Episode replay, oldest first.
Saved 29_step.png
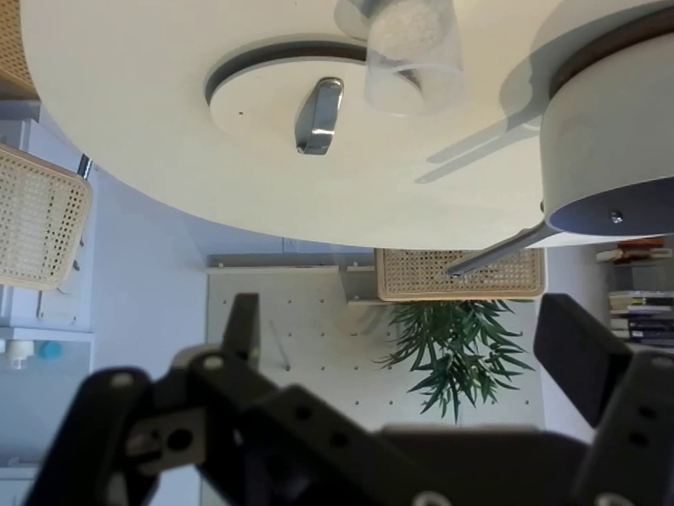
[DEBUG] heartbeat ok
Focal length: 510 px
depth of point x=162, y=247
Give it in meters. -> 2.49 meters.
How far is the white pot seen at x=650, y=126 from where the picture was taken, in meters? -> 0.36 meters.
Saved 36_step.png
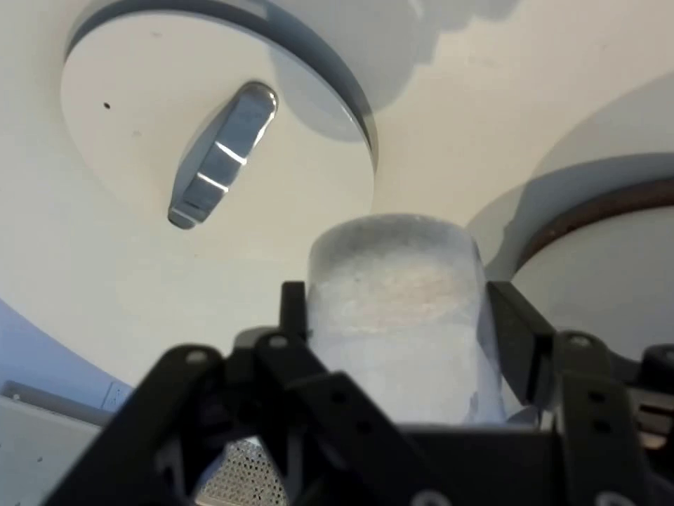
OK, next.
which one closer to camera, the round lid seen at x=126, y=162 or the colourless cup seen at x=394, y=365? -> The colourless cup.
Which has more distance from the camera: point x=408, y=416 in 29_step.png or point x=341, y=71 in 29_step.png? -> Point x=408, y=416 in 29_step.png.
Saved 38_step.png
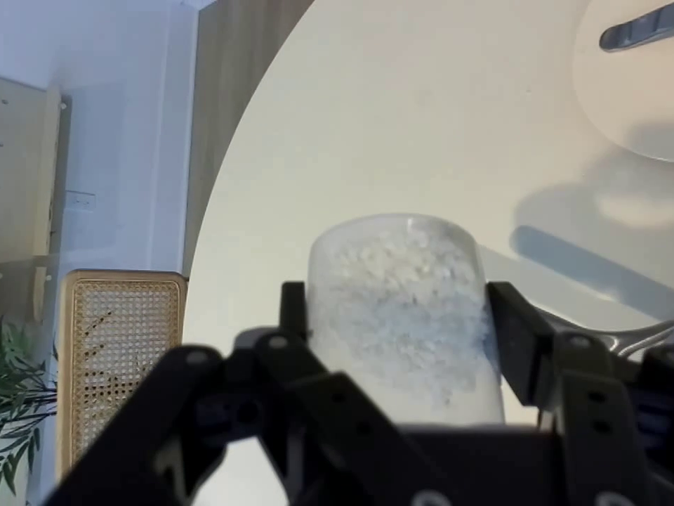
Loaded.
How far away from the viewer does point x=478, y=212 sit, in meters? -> 0.52 meters.
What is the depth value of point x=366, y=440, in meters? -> 0.08 meters.
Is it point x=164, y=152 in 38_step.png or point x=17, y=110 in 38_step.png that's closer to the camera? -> Point x=17, y=110 in 38_step.png.
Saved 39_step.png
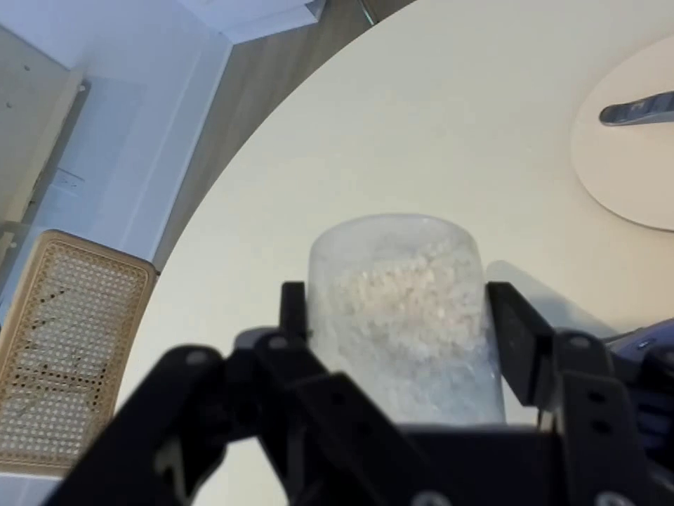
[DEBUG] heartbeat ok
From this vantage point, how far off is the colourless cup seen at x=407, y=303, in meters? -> 0.15 meters.
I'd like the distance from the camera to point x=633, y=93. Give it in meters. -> 0.51 meters.
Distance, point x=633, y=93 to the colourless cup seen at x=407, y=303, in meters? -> 0.47 meters.
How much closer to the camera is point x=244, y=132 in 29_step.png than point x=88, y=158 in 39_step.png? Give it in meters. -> 1.52 meters.
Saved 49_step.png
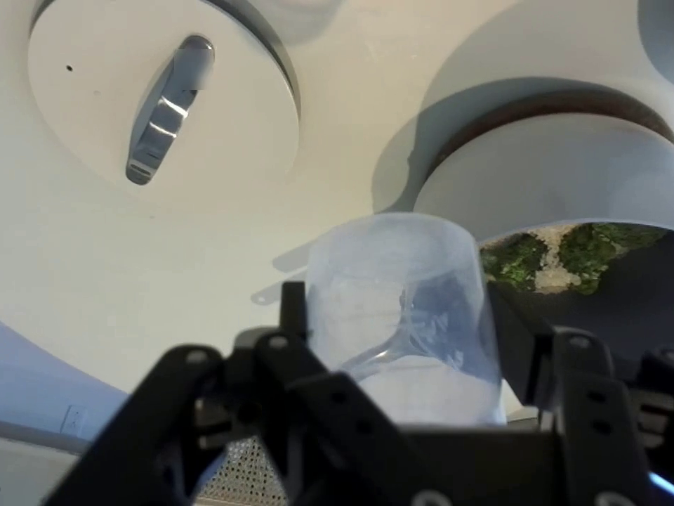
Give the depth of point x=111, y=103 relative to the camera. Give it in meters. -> 0.37 meters.
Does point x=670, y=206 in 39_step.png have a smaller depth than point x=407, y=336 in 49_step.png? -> No.
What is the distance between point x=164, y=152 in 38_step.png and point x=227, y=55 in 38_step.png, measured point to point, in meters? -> 0.50 meters.
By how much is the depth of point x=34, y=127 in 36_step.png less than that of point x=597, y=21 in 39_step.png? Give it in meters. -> 0.23 meters.
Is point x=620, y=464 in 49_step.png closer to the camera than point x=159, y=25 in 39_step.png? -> Yes.
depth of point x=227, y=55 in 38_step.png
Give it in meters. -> 2.15 meters.
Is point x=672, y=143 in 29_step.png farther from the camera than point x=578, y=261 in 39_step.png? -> No.
